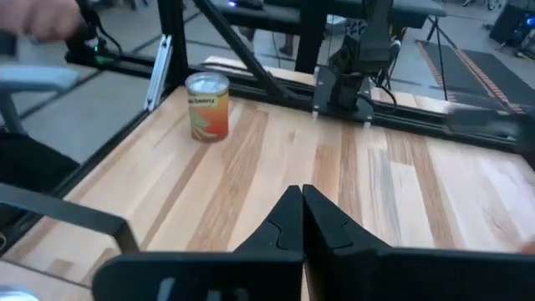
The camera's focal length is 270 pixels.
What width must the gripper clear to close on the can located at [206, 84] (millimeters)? about 62 mm
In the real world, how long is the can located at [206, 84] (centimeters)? about 11.3 cm
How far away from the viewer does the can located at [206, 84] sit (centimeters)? about 42.7 cm
